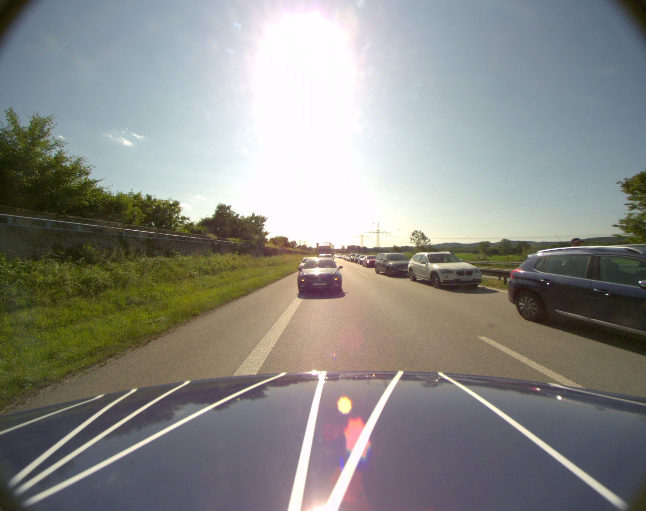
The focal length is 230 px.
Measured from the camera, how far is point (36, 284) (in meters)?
5.82

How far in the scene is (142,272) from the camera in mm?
9048

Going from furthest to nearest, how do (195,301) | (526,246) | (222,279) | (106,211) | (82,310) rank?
(526,246)
(222,279)
(106,211)
(195,301)
(82,310)

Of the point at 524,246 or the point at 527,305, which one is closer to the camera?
the point at 527,305

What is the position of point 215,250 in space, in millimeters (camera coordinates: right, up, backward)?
(-8441, 588, -17667)

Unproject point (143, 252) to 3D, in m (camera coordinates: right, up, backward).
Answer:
(-8.55, 0.25, -10.74)

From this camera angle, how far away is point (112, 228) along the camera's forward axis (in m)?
9.18

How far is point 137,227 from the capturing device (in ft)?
38.4

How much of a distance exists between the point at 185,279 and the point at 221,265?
14.2ft

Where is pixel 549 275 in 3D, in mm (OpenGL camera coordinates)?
(4524, -342, -4551)

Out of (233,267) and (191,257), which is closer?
(191,257)

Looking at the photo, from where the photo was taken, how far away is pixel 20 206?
23.8ft

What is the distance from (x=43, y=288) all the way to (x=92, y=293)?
1048 mm

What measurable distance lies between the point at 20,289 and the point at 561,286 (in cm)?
1199

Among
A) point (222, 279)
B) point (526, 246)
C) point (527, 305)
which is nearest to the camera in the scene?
point (527, 305)

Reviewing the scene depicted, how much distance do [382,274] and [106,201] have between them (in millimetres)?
16707

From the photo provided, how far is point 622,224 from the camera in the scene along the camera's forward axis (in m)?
17.5

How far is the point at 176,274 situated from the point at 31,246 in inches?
181

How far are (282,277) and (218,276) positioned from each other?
4.72 metres

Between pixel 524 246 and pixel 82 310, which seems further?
pixel 524 246

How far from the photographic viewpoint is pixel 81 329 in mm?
5587

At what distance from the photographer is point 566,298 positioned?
4058 millimetres

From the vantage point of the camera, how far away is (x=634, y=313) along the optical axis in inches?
124
